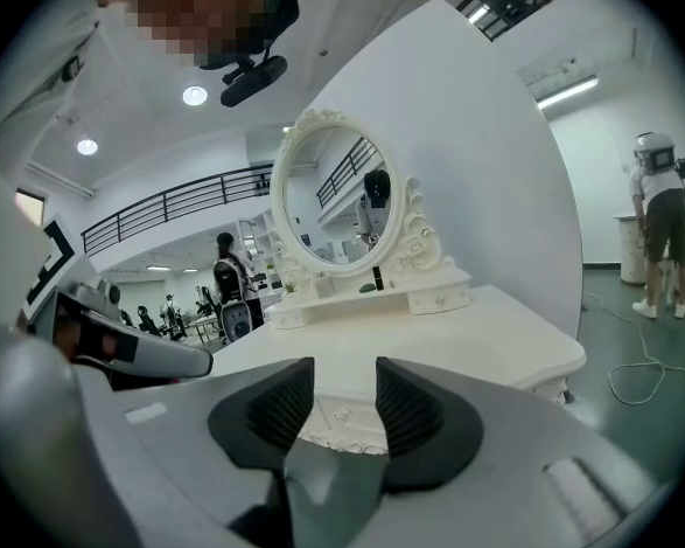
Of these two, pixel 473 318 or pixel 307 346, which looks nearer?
pixel 473 318

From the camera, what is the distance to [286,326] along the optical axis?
2.190ft

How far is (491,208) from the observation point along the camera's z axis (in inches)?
19.41

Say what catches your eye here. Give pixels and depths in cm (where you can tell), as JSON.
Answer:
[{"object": "tabletop", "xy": [435, 335], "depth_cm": 35.8}, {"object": "person", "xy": [663, 235]}]

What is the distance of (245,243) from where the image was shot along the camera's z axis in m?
2.474

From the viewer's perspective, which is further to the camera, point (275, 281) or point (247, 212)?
point (247, 212)

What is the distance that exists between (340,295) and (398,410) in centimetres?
53.8

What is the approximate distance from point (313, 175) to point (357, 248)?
383mm

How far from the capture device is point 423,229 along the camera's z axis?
53.3cm

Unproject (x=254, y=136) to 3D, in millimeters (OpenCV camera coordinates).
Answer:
(-2319, -3653, 3668)

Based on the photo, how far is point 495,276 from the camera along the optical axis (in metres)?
0.526

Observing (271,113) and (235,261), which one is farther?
(271,113)

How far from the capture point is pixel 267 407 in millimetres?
59

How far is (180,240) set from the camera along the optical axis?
3086 millimetres

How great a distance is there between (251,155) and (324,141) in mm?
4572

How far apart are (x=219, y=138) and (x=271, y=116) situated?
1.440m

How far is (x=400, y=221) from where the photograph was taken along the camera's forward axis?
1.789 ft

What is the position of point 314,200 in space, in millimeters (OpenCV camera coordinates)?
(-123, -323, 735)
